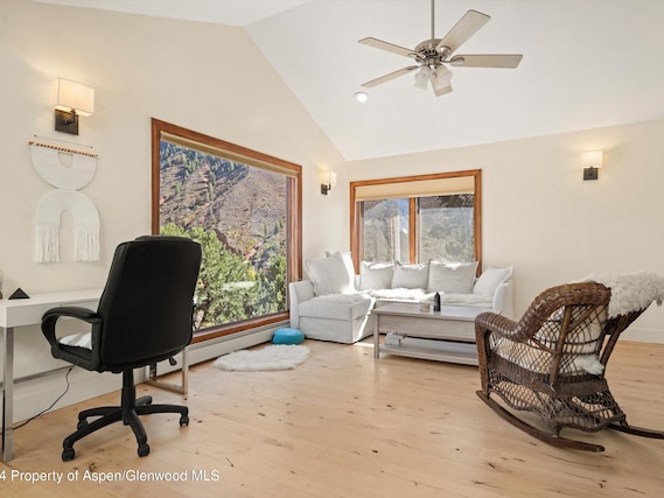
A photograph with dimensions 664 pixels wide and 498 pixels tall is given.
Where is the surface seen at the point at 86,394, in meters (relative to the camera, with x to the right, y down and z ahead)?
(-1.72, 1.02, 2.77)

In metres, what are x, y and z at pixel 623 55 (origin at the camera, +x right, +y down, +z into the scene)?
(2.76, -1.83, 3.67)

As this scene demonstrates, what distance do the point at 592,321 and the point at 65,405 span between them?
3.28m

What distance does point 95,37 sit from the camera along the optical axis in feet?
9.29

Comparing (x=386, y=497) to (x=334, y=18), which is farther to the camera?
(x=334, y=18)

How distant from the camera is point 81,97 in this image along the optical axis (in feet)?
8.61

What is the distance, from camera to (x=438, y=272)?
5.08 meters

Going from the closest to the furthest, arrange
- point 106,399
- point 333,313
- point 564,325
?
point 564,325
point 106,399
point 333,313

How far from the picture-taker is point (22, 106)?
2465 mm

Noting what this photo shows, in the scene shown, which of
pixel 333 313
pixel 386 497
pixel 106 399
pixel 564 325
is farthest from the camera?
pixel 333 313

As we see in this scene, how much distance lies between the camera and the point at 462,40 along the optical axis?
2.48m

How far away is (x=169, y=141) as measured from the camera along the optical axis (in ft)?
11.3

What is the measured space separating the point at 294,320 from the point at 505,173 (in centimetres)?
332

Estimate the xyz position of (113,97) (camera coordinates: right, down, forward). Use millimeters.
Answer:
(-1635, -1138, 2959)

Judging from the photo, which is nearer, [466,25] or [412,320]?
[466,25]

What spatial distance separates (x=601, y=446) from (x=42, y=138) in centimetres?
374

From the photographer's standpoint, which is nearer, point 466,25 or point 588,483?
point 588,483

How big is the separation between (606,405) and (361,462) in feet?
4.55

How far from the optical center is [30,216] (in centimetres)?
251

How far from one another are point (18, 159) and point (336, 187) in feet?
13.5

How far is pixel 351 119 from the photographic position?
5.33m

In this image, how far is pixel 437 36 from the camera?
149 inches

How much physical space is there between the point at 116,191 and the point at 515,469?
10.2 ft
